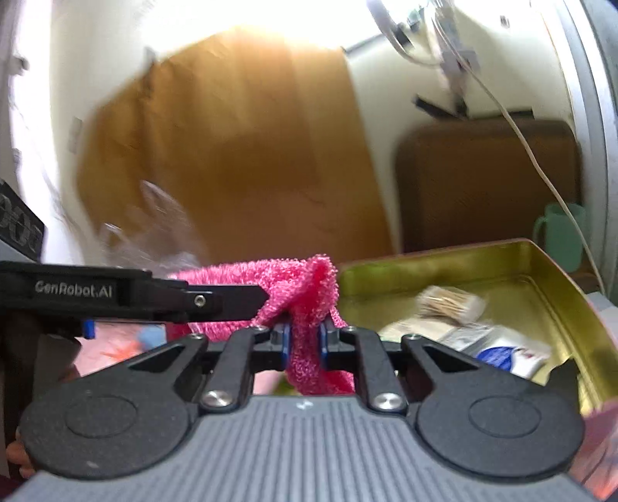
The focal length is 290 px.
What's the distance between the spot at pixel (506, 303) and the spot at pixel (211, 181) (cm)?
About 51.8 centimeters.
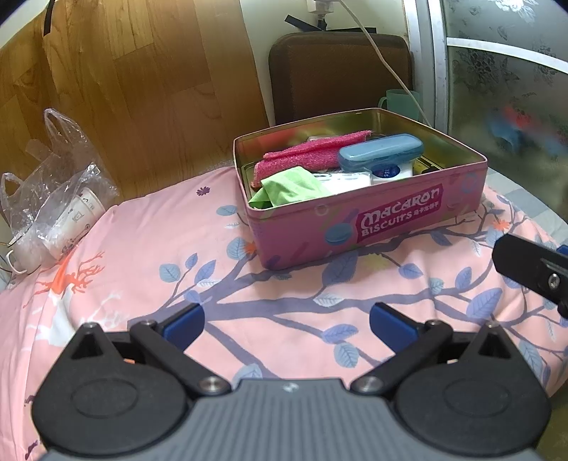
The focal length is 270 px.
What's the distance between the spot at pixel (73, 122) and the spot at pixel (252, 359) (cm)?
About 53.5 centimeters.
